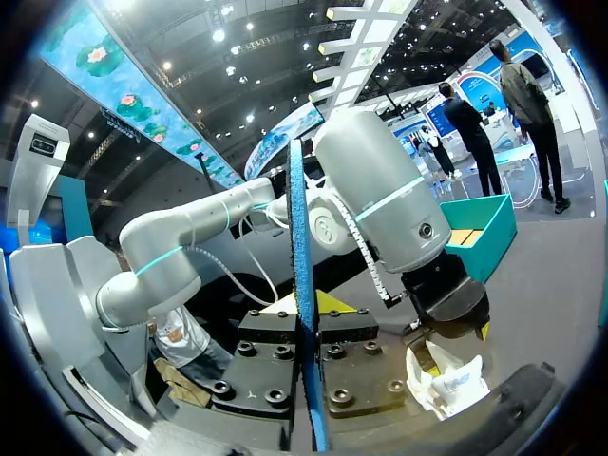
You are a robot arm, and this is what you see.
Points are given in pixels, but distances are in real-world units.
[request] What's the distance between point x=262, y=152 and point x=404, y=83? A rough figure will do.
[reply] 6.7 metres
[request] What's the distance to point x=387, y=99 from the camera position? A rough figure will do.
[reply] 7.0 metres
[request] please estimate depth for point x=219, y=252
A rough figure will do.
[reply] 2.5 metres
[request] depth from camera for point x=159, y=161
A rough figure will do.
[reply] 5.4 metres
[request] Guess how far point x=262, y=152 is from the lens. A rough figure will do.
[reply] 6.8 metres
